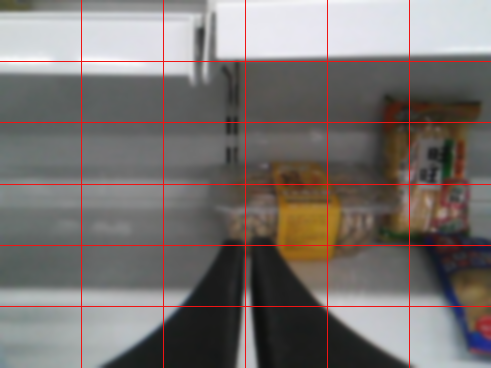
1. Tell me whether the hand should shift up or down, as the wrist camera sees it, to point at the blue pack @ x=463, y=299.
Down
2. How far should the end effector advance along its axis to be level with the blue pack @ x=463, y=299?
About 22.0 cm
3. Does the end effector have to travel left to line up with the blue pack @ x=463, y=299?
No
